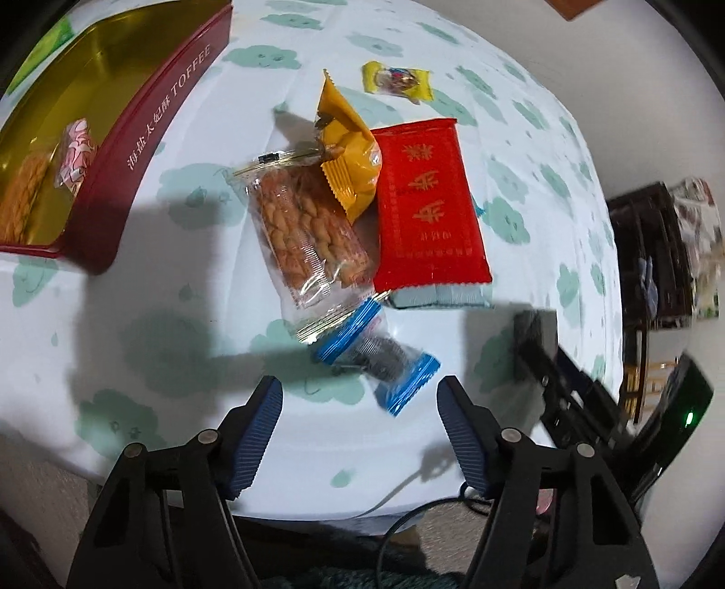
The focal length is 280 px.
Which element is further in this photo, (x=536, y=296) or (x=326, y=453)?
(x=536, y=296)

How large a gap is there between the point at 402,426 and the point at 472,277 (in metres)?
0.10

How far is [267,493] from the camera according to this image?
12.8 cm

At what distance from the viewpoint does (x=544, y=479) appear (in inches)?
2.22

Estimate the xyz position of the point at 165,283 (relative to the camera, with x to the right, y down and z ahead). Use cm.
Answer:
(-10.4, -1.3, 12.2)

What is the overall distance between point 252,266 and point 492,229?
0.617ft

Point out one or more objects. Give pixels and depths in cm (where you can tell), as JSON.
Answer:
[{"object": "clear biscuit pack", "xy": [308, 231]}, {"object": "red pack", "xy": [428, 203], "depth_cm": 13.9}, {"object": "blue-ended packet", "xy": [378, 359], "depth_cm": 13.9}, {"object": "tin", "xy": [149, 149], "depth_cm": 11.2}, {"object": "orange packet", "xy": [346, 153], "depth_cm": 11.3}]

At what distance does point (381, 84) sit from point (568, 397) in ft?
0.90

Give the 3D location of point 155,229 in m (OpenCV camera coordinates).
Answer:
(-0.116, -0.045, 0.121)

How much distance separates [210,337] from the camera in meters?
0.13

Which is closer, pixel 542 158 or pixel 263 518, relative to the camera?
pixel 263 518

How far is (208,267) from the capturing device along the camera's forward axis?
0.432 feet

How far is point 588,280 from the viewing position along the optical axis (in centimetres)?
28.0

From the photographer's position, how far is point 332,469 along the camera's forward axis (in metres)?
0.14

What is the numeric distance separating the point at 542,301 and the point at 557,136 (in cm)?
34.2

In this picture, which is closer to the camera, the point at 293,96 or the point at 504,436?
the point at 504,436

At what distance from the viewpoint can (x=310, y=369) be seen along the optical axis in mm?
147

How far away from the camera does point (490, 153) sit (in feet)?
0.74
